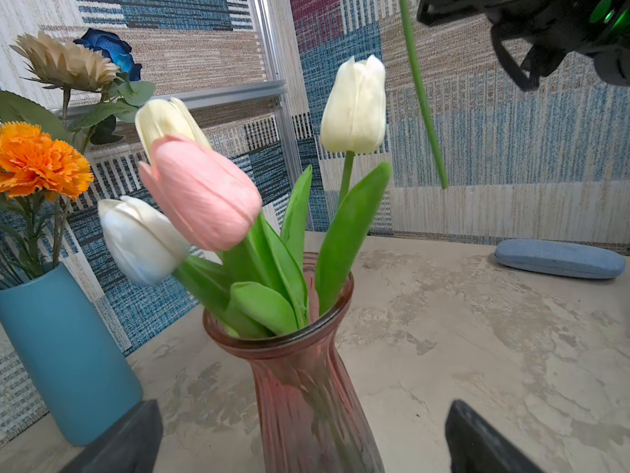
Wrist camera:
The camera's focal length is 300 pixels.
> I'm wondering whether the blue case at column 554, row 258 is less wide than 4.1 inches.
Yes
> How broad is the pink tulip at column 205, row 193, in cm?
Approx. 3.0 centimetres
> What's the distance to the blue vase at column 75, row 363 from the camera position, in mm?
Approx. 359 millimetres
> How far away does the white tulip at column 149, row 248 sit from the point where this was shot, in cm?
Approx. 13.9 centimetres
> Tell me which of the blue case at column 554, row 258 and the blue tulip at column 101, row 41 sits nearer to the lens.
The blue tulip
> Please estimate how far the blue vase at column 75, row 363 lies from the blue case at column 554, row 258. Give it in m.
Approx. 0.692 metres
